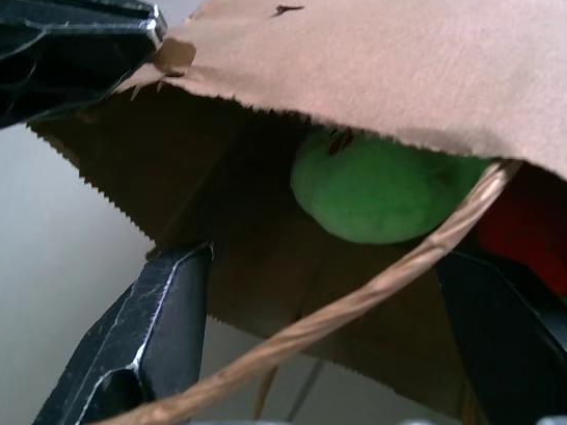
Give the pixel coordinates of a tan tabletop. This photo doesn't show any tan tabletop.
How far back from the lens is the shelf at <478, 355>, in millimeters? This photo doesn't show any shelf.
closer to camera: point <313, 210> or point <490, 288>? Point <490, 288>
